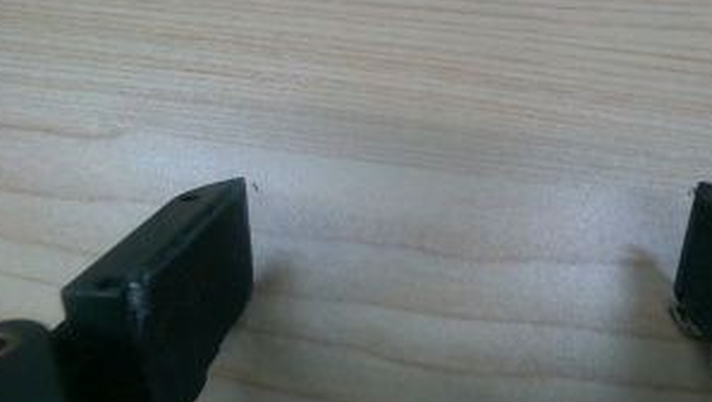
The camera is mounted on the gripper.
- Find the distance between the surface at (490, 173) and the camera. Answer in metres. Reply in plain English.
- About 0.110 m from the camera.
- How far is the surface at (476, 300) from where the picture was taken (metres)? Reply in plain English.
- 0.098 m, roughly.
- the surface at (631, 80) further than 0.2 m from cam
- No
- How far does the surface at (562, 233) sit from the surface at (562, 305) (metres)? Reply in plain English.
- approx 0.015 m
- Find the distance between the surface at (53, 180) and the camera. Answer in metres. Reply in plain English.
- Estimated at 0.120 m.
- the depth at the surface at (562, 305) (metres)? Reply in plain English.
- The camera is 0.096 m from the surface at (562, 305).
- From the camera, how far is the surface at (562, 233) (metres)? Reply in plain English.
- Around 0.102 m.
